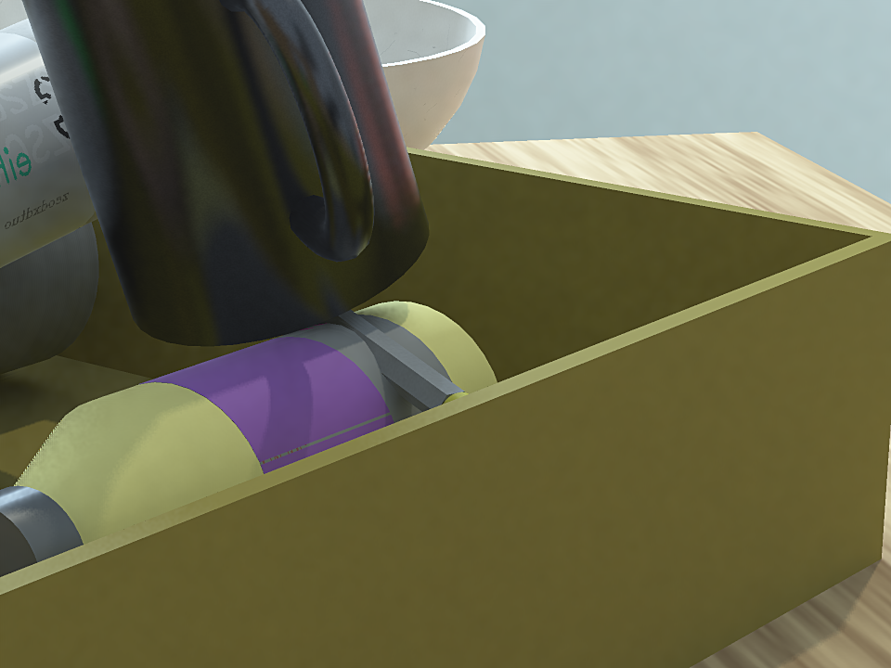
which is nearer, the mug at 235,159 or pixel 511,78
=> The mug at 235,159
Say how far the mug at 235,159 is from pixel 762,231.
=> 12.5 centimeters
What is the distance between the camera and pixel 690,566?
=> 63.7 centimeters
I'd like the distance from the camera to pixel 465,386.
=> 68.7 centimeters
What's the camera depth reading for pixel 229,63?
=> 64.9 centimeters
